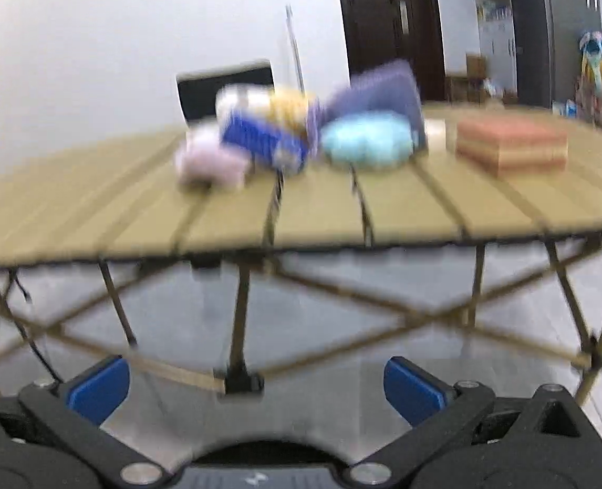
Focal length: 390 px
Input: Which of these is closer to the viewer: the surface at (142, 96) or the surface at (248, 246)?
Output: the surface at (248, 246)
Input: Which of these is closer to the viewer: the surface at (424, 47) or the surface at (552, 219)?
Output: the surface at (552, 219)
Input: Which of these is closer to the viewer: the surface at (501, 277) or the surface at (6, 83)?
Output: the surface at (501, 277)
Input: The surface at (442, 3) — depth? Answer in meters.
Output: 3.42 m
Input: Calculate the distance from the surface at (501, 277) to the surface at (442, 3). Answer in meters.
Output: 3.73 m
